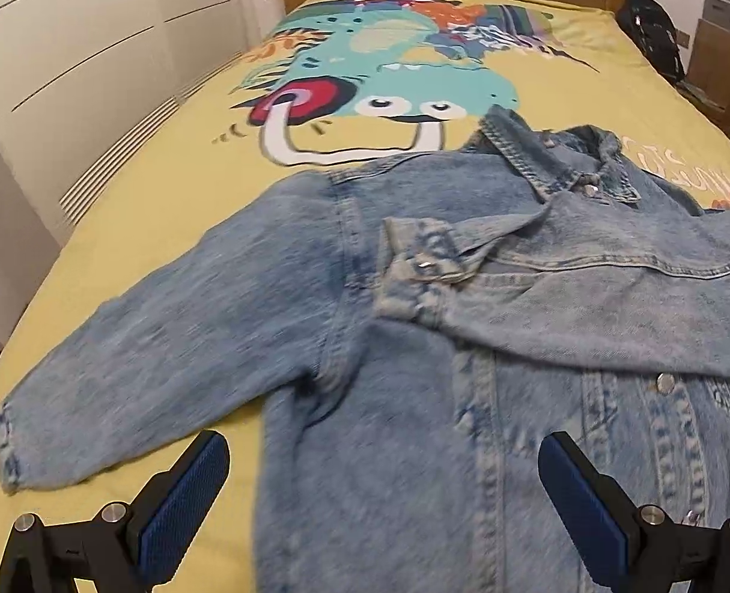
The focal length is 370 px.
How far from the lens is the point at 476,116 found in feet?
1.481

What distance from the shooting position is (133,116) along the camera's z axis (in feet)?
2.985

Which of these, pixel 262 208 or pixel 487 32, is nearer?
pixel 262 208

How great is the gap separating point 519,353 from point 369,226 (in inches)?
6.34

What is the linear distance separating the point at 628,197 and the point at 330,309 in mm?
330

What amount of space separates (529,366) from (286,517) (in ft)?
0.582

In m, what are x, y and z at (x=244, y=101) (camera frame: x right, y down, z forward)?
(-0.228, -0.370, 0.604)

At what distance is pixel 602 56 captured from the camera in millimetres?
806

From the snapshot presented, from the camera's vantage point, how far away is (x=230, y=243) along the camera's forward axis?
0.313 m

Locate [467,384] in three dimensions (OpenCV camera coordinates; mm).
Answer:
(65, 55, 224)

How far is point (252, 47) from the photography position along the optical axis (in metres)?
1.499

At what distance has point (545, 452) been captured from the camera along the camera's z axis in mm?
100

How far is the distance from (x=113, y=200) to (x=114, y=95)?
0.694 metres

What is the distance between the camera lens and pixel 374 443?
21.0 cm

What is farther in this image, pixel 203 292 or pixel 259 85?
pixel 259 85

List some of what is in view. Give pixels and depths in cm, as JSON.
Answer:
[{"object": "faded blue denim jacket", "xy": [529, 354], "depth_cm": 21.8}, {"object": "yellow cartoon-print bedspread", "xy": [151, 234], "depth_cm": 37.5}]

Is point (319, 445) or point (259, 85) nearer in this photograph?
point (319, 445)

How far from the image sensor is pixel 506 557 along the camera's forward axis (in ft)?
0.515
